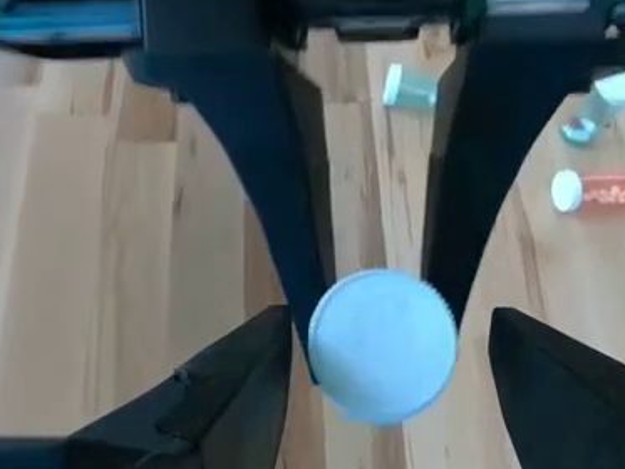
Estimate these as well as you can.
Tell me whether the white cap at (384, 325) is above or below the gripper axis in the wrist view, and how far. Measure in centimetres. Answer: 0.9 cm up
Give me the side offset to the white cap at (384, 325), measured from the fingertips. Measure in centimetres. Answer: 0.4 cm to the left
Guess how far the white cap at (384, 325) is from the lens. Measure in centimetres. Answer: approx. 9.5 cm
